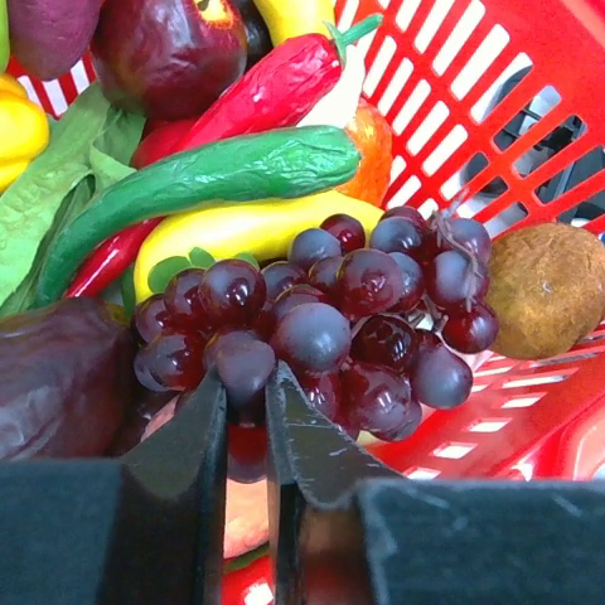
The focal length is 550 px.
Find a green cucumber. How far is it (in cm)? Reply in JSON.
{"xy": [284, 163], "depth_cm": 20.5}
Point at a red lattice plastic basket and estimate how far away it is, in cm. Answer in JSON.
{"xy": [555, 412], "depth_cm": 16.4}
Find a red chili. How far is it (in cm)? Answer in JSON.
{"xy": [274, 95], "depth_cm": 22.0}
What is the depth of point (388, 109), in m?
0.308
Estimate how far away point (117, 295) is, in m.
0.256
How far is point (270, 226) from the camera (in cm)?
21.8
